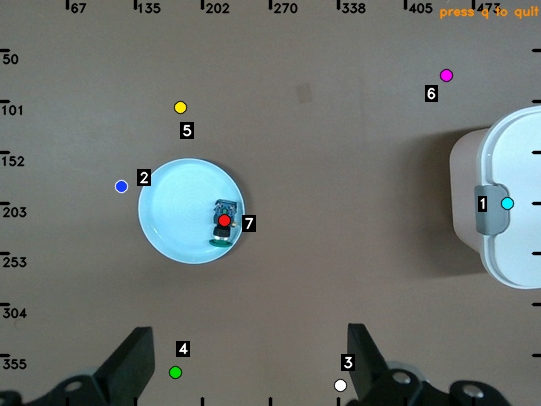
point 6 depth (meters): 0.53
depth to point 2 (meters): 0.58
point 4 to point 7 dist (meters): 0.33
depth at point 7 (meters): 0.55
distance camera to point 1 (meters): 0.41
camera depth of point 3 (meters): 0.63
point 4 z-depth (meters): 0.64
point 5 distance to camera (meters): 0.55
